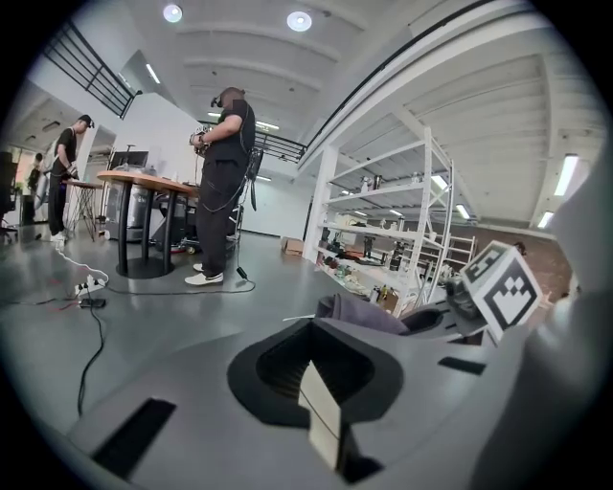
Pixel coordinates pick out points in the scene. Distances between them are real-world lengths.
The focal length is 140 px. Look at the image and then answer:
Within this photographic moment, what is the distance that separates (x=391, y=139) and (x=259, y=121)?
6269 mm

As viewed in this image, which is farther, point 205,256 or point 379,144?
point 379,144

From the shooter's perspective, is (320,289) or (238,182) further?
(320,289)

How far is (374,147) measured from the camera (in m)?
2.448

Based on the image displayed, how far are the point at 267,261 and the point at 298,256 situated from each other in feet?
2.934

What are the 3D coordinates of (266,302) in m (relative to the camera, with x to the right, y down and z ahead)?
(-0.295, 0.425, 1.014)

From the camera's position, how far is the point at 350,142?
2.511 meters

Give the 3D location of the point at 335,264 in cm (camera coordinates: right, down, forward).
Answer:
(52.9, 33.6, 256.0)

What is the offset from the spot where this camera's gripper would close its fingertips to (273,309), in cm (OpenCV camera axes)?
(-23.9, 39.3, 84.0)

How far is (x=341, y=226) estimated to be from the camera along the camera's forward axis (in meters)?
1.942

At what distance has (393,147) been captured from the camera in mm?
2251

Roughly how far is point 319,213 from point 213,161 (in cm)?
198.8

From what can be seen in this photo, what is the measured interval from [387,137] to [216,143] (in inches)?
106.54

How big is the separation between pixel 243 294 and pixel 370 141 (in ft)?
10.556

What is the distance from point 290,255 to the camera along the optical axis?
288.8 cm

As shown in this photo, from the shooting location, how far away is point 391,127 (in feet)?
5.750

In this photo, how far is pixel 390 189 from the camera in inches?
47.61

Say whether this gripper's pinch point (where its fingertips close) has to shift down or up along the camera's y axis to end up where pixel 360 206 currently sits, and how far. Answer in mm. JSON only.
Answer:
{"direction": "up", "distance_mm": 691}

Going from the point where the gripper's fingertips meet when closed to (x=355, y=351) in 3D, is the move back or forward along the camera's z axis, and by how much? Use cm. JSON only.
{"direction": "back", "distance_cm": 4.4}

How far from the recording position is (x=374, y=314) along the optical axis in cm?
16.0

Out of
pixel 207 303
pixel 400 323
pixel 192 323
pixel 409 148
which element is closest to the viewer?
pixel 400 323

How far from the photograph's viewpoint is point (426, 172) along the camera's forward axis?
0.863 meters

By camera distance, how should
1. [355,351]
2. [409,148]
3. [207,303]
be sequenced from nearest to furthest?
1. [355,351]
2. [207,303]
3. [409,148]

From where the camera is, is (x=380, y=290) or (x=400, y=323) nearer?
(x=400, y=323)

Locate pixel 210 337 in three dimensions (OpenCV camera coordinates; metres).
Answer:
(-0.465, 0.443, 0.552)

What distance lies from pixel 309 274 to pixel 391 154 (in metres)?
1.706

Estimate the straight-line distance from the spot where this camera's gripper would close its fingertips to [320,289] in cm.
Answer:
144.3
